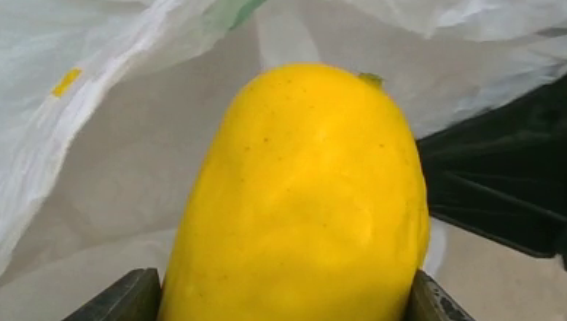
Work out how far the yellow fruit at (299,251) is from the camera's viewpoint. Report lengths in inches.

around 4.6 in

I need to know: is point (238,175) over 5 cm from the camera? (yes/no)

yes

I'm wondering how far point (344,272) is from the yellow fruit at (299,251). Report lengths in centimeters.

around 1.0 cm

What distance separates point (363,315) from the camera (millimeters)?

around 122 mm

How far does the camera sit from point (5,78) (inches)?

around 7.1 in

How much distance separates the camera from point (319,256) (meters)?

around 0.118 m

